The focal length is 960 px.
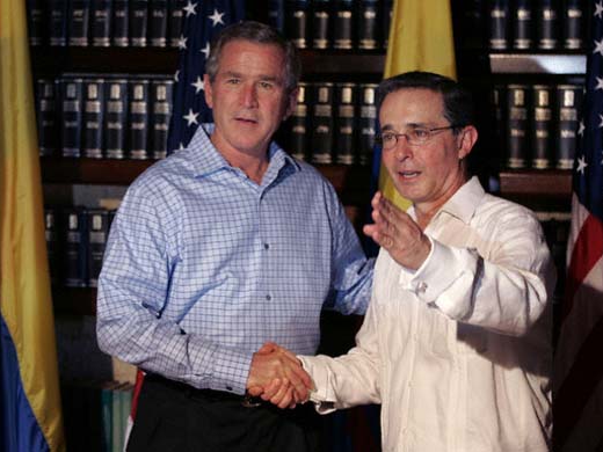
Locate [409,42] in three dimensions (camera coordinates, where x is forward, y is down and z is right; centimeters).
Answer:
(332, -64, 38)

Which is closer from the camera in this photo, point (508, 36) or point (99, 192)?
point (508, 36)

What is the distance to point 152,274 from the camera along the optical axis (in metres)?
2.39

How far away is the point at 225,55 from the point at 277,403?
0.94m

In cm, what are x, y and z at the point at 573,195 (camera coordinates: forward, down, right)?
(327, -11, 93)

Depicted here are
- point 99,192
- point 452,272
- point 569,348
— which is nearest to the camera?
point 452,272

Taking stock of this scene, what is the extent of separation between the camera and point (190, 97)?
11.2 feet

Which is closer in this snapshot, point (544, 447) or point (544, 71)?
point (544, 447)

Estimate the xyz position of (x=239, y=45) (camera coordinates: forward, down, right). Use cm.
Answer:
(254, -48, -16)

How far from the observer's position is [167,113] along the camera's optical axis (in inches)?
145

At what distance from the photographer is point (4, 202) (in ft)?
11.5

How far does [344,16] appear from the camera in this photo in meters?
3.54

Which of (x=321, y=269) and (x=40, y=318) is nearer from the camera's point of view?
(x=321, y=269)

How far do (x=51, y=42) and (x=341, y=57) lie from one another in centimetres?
115

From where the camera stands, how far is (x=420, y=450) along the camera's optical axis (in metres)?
1.92

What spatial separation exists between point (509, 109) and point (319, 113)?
695mm

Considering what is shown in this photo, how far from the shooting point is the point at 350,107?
3554 millimetres

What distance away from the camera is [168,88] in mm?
3690

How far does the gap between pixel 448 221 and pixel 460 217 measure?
30 mm

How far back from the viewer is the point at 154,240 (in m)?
2.41

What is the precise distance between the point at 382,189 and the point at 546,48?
0.81m

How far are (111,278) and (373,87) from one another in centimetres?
152

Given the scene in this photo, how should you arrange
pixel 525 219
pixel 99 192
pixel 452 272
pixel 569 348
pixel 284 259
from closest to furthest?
pixel 452 272, pixel 525 219, pixel 284 259, pixel 569 348, pixel 99 192
